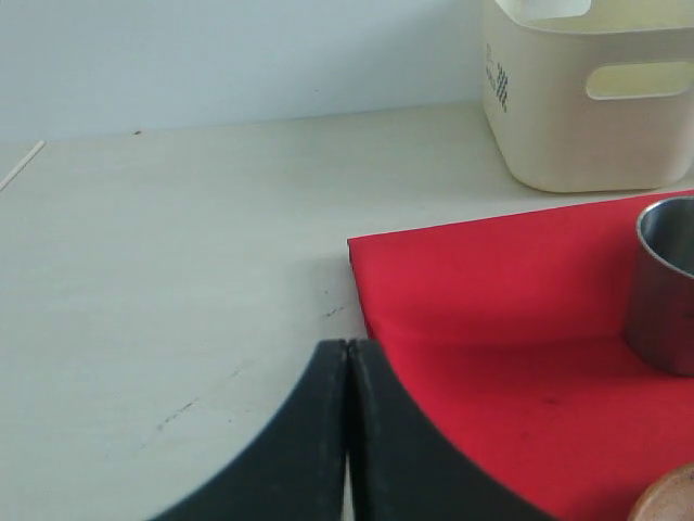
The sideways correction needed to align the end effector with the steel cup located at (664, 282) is 16.5 cm to the right.
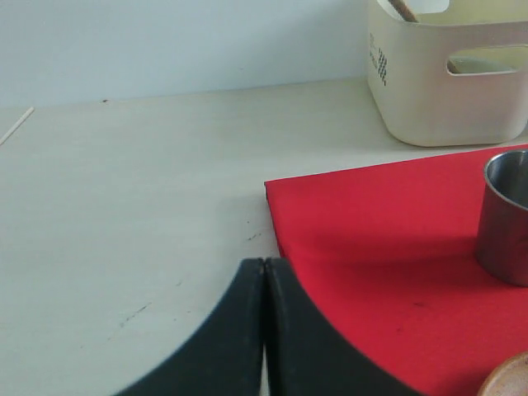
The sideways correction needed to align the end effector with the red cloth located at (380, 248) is 9.7 cm to the right.
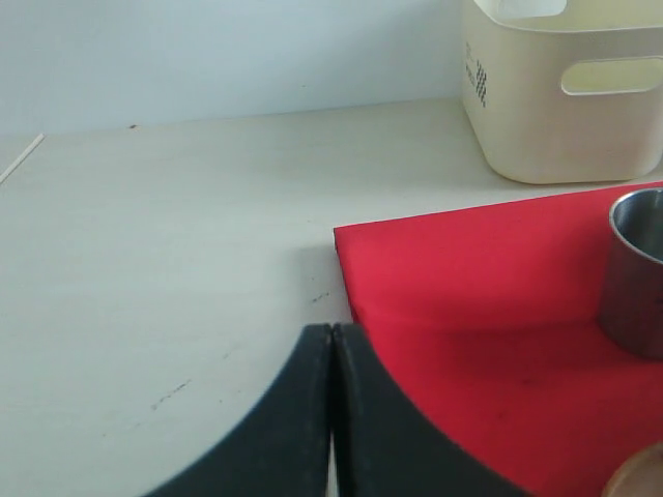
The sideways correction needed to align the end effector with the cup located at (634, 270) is 16.1 cm to the right.
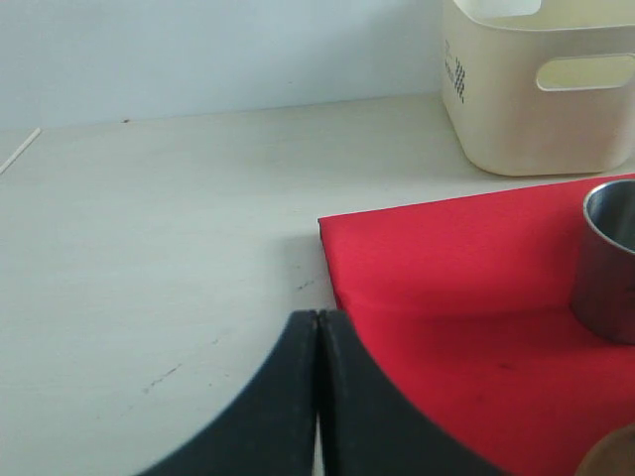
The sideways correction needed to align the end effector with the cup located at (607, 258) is 16.5 cm to the right.
